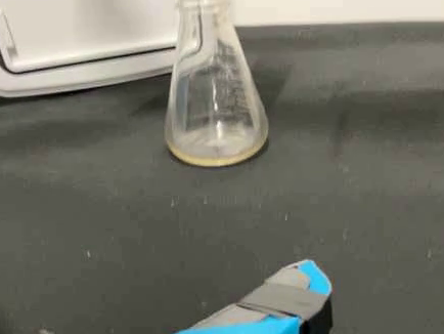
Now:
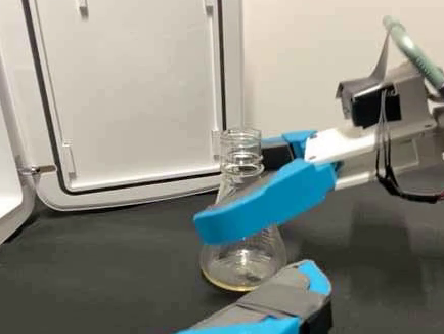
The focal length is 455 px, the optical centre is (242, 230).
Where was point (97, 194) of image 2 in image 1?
[46, 74]
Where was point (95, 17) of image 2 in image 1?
out of view
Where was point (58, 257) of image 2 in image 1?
[2, 143]
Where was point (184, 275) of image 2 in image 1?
[148, 153]
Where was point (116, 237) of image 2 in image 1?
[70, 120]
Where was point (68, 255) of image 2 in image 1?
[13, 141]
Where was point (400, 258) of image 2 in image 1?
[402, 120]
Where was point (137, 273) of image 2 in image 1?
[93, 154]
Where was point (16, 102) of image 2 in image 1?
out of view
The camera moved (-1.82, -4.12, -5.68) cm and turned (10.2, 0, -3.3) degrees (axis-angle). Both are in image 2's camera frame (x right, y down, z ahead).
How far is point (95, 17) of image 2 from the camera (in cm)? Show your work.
Match in image 1: out of view, so can't triangulate
Depth ≈ 48.6 cm
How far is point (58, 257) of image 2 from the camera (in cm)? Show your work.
Match in image 1: (2, 143)
Lens distortion: small
Without the rotation = (2, 143) rotated by (-10.2, 0, 3.3) degrees = (10, 212)
Parallax in x = 10 - 58 = -48 px
Pixels from centre = 10 - 242 = -232 px
Depth = (focal length * move right - pixels from centre * move ahead) / parallax = (455 * (-1.82) - (-232) * (-5.68)) / (-48) = (-828.1 - 1317.76) / (-48) = -2145.86 / (-48) = 44.7 cm
